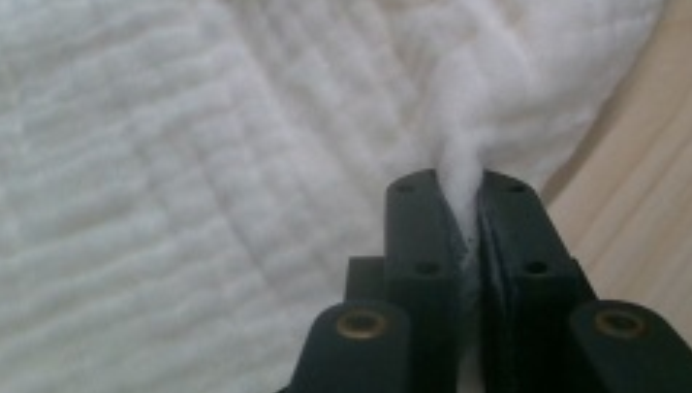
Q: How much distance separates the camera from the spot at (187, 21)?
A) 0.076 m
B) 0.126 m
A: B
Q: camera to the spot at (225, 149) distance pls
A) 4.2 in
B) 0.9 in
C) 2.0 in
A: A
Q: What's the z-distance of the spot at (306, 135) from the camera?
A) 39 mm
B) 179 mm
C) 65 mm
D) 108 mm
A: D
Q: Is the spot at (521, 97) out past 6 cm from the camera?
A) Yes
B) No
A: A
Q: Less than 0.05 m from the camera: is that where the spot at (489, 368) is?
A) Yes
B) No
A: B
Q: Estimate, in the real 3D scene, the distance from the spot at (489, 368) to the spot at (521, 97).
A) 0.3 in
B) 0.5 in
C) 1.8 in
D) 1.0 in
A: C
